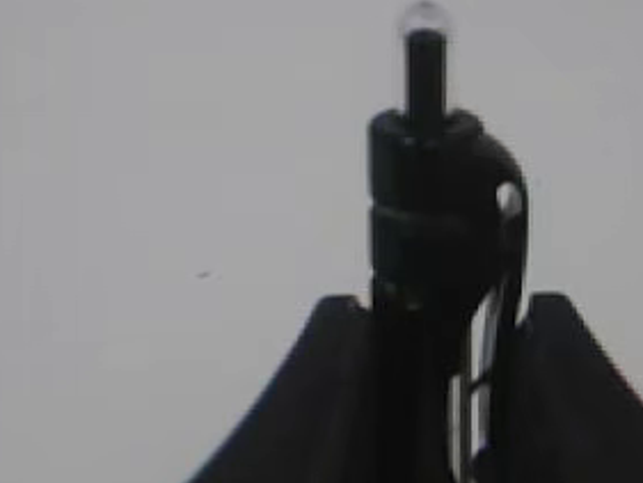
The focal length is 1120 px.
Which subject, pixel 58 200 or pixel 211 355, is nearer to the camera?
pixel 211 355

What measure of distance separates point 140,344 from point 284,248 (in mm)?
80

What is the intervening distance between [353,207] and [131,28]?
25.2 centimetres

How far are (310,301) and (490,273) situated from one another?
0.356 m

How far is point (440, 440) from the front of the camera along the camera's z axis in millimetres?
119

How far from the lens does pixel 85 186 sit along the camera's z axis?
549 mm

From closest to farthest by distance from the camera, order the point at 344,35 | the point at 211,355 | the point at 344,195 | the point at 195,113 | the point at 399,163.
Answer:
1. the point at 399,163
2. the point at 211,355
3. the point at 344,195
4. the point at 195,113
5. the point at 344,35

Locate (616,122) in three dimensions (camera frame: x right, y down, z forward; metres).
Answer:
(0.158, -0.062, 0.587)

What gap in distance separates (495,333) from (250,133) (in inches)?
18.81

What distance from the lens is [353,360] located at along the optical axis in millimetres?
102

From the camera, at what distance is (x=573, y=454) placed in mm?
87

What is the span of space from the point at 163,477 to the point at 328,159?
8.38 inches

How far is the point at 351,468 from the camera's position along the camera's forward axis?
0.095m

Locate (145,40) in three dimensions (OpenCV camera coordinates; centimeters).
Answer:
(-10.7, -12.2, 68.9)

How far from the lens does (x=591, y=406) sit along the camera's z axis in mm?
92

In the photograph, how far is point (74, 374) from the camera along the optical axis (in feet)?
1.439

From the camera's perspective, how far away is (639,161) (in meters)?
0.552

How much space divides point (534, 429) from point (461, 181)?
0.082ft

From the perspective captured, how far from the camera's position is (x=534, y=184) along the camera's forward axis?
21.14 inches

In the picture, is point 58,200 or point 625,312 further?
point 58,200

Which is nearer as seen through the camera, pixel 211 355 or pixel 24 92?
pixel 211 355

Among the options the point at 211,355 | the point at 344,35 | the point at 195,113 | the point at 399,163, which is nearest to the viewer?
the point at 399,163

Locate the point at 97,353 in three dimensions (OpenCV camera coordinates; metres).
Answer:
(-0.084, 0.041, 0.447)
